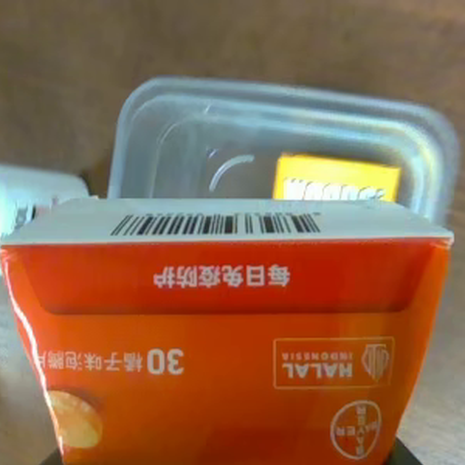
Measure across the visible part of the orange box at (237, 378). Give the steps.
Actual size ≈ 5.8 cm
Endpoints: (39, 378), (416, 378)
Apparent size = 416 − 39 = 377 px
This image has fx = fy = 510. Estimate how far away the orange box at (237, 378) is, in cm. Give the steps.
Distance = focal length × actual size / apparent size = 510 × 5.8 / 377 = 7.8 cm
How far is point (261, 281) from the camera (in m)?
0.072
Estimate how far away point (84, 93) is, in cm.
32.5
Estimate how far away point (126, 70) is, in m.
0.315
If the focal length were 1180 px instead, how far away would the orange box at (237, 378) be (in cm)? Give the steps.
Distance = focal length × actual size / apparent size = 1180 × 5.8 / 377 = 18.2 cm
